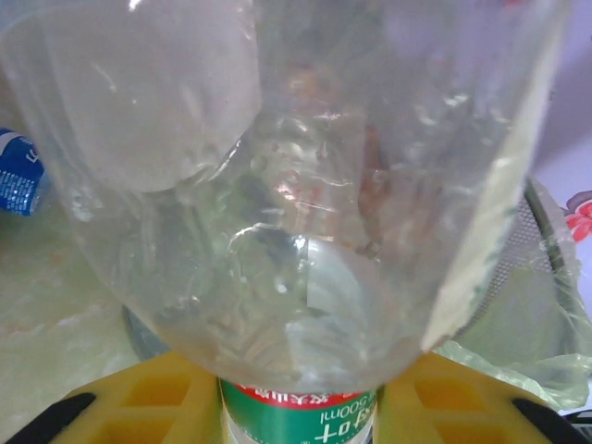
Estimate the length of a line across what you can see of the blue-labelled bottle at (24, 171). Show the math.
True size: about 6.4 cm
Endpoints: (24, 137), (24, 215)
Apparent size = 215 - 137 = 78 px
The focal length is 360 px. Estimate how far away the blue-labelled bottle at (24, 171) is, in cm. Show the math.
Distance from the camera = focal length * true size / apparent size = 360 * 6.4 / 78 = 29.5 cm
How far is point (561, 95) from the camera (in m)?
0.533
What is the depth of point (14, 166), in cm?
28.1
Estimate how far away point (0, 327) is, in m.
0.283
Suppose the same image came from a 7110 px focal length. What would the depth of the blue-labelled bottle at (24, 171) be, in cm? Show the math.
Distance from the camera = focal length * true size / apparent size = 7110 * 6.4 / 78 = 583.4 cm
